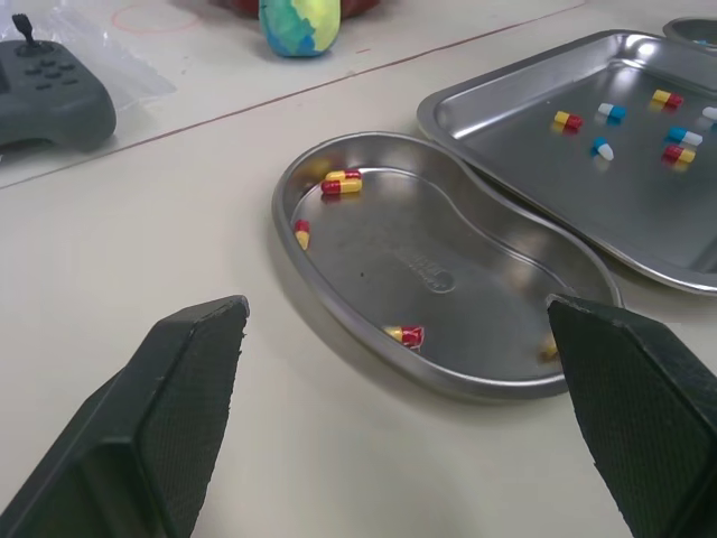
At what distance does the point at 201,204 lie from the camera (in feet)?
0.765

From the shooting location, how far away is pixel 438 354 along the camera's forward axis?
178 millimetres

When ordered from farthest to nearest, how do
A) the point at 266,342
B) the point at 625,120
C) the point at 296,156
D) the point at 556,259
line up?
the point at 625,120
the point at 296,156
the point at 556,259
the point at 266,342

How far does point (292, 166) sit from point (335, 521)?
16.7 centimetres

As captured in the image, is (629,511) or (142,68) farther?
(142,68)

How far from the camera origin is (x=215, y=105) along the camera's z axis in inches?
12.14

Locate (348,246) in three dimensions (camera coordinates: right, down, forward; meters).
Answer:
(-0.006, -0.013, 0.223)

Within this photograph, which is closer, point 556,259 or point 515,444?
point 515,444

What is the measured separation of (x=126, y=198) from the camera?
234 millimetres

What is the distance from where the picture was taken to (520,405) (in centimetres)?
16.0

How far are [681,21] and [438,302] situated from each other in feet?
1.528

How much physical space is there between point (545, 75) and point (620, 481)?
358 millimetres

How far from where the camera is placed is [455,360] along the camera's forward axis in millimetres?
176

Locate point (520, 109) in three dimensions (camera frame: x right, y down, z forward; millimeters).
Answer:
(122, -125, 336)

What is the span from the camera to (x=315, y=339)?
178 millimetres

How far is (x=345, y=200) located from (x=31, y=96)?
175 millimetres

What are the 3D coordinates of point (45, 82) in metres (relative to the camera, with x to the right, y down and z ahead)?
(-0.173, -0.104, 0.236)

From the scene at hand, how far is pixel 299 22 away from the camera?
340 millimetres

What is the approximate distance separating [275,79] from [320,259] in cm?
19.9

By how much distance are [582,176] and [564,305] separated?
22.1 centimetres

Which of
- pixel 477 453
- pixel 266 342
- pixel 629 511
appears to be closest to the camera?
pixel 629 511

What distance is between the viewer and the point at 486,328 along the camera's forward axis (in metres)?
0.190

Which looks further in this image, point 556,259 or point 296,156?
point 296,156
